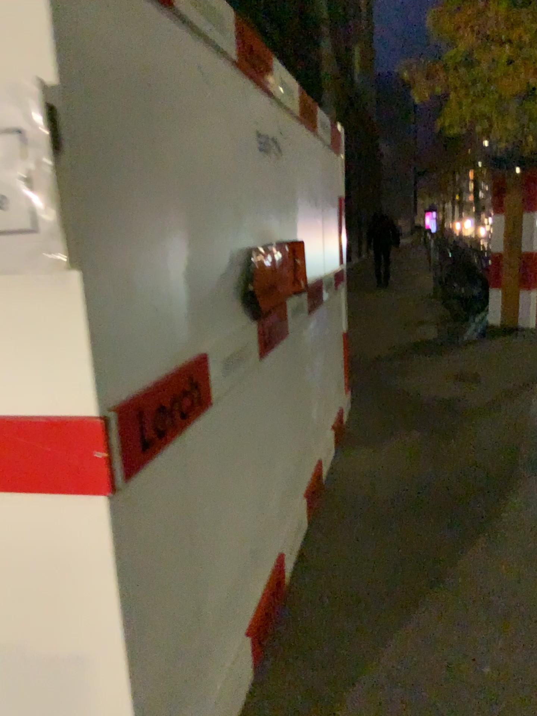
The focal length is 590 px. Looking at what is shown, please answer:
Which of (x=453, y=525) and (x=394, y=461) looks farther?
(x=394, y=461)

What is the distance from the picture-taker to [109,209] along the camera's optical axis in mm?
1072

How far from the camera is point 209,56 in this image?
169cm

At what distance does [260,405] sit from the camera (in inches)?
88.6

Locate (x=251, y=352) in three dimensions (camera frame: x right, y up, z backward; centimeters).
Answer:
(-6, -1, -211)

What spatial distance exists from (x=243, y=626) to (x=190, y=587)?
46 centimetres

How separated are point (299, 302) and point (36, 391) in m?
2.23

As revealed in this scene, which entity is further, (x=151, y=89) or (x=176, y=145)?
(x=176, y=145)

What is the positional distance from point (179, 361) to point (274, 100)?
1469mm

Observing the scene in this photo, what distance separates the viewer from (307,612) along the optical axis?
226 centimetres

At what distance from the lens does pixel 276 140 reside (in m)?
2.46

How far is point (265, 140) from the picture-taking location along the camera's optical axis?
233 centimetres

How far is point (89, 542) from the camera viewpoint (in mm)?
1144

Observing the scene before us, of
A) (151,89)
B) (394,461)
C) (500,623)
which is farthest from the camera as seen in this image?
(394,461)

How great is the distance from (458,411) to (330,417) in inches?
39.2

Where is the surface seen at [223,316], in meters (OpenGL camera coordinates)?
(-0.13, 0.10, -1.82)

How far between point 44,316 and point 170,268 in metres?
0.39

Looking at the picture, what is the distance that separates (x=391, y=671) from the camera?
191 centimetres

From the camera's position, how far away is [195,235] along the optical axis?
1626mm

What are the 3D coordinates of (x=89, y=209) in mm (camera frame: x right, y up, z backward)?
(-311, 246, -1036)

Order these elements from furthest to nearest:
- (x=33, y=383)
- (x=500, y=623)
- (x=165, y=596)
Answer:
(x=500, y=623) > (x=165, y=596) > (x=33, y=383)

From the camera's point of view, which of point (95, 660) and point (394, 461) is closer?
point (95, 660)

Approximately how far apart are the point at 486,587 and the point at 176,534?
5.02 feet
